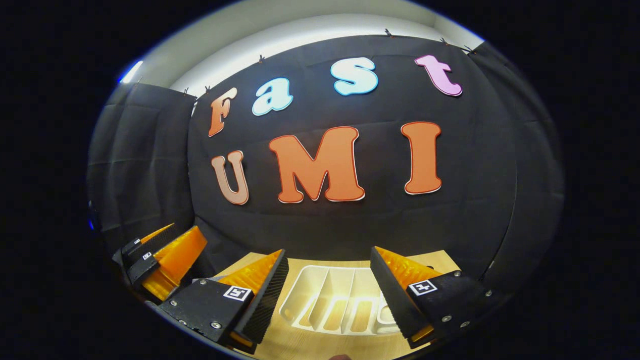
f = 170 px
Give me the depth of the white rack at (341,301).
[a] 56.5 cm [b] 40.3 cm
[b] 40.3 cm
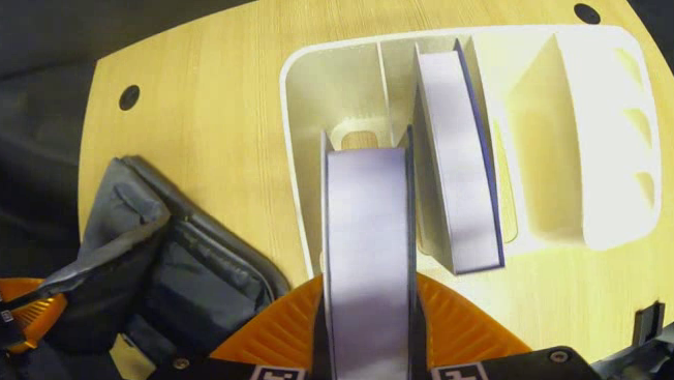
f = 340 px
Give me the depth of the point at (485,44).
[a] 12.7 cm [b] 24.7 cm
[b] 24.7 cm
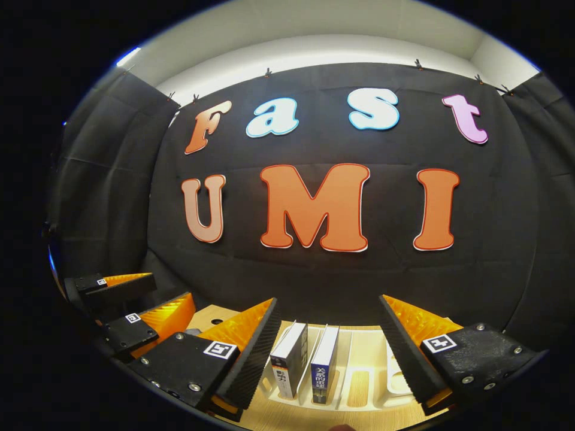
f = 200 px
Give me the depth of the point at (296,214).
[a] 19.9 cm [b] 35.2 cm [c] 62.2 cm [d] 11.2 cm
[c] 62.2 cm
